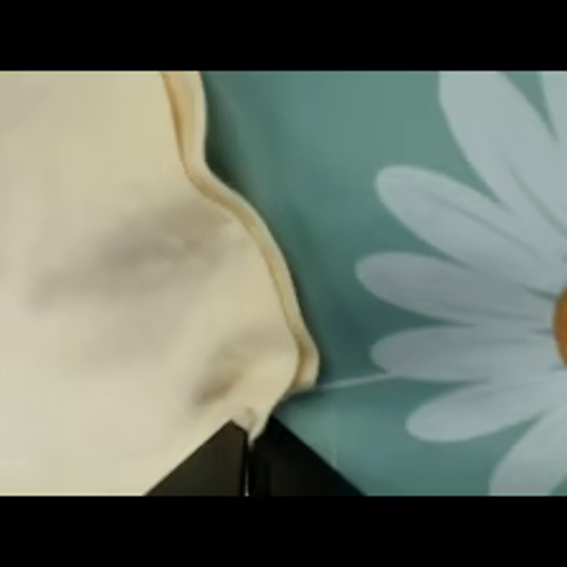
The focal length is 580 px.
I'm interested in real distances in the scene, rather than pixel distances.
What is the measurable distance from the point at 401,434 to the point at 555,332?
4.8cm

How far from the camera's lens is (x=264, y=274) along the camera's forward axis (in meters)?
0.140

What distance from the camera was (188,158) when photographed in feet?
0.424

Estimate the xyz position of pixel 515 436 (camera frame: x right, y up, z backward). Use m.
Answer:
(0.065, -0.029, -0.140)

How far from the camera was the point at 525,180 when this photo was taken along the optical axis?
0.110m

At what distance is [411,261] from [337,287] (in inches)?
0.74

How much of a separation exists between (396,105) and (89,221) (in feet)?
0.252

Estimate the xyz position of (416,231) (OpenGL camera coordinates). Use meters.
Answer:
(0.037, 0.018, -0.124)

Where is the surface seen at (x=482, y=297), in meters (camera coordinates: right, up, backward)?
(0.051, 0.004, -0.126)

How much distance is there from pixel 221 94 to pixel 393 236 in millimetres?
48

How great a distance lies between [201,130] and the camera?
4.87 inches

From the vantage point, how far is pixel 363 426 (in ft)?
0.519

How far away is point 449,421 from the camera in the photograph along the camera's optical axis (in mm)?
146

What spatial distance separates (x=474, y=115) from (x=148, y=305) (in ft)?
0.293

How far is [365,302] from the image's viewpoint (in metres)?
0.138

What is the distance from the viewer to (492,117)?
4.21 inches

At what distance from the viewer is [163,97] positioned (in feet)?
0.416
